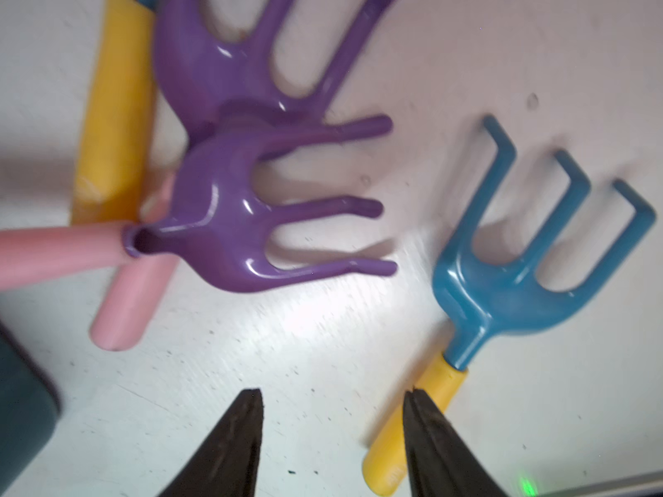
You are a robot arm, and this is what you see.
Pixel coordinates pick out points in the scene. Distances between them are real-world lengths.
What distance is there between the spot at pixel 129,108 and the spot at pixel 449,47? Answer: 13.8 cm
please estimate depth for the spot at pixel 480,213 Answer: 11.8 cm
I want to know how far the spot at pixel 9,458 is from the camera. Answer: 17.0 cm
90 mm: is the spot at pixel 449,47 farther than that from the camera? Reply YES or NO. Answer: YES
